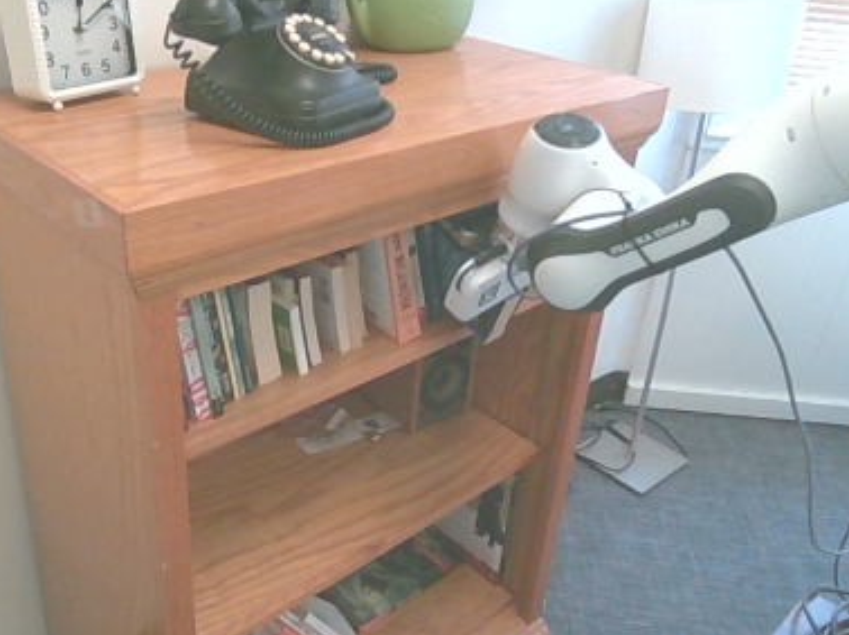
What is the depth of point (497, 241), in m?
1.04
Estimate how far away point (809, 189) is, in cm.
74.4
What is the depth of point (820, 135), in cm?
72.1
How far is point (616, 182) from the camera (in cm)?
92.5
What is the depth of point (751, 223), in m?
0.76
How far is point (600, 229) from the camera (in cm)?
85.7
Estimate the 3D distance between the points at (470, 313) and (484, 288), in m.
0.04
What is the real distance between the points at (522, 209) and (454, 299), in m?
0.14
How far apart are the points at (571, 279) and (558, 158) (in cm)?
13.2
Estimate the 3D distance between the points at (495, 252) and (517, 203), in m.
0.07
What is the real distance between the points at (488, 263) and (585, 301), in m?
0.17
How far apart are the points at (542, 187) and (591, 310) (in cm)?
14.4
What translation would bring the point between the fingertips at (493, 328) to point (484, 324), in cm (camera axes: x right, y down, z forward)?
-1.6, -0.6, -2.4
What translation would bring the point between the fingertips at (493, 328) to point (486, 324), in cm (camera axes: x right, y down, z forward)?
-1.4, -0.6, -3.0
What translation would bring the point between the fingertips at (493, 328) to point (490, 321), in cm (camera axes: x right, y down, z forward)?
-1.1, -1.0, -4.5
